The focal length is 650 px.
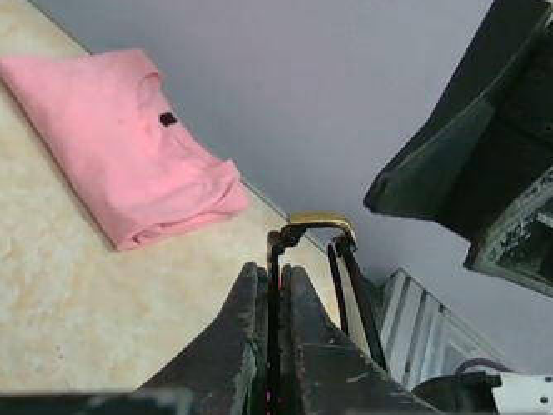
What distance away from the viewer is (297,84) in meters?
0.777

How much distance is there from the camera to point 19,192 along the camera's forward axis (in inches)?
22.49

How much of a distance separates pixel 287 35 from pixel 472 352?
462mm

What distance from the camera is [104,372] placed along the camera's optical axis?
1.681ft

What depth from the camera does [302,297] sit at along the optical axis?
123 mm

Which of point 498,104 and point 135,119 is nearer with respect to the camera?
point 498,104

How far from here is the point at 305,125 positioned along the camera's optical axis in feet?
2.620

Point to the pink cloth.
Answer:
(124,139)

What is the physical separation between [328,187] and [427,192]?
0.583 metres

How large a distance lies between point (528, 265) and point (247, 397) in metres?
0.182

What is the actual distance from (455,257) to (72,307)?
1.616 ft

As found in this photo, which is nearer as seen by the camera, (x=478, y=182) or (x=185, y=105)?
(x=478, y=182)

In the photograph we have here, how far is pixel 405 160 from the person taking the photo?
21.6 cm

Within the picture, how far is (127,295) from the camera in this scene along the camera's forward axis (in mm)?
572

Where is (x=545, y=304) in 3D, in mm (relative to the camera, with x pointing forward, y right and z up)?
(821, 339, -122)

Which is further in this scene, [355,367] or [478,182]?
[478,182]

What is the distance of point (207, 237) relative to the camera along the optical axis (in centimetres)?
68.1

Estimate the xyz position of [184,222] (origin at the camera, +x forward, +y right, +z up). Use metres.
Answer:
(0.653, -0.093, -0.015)
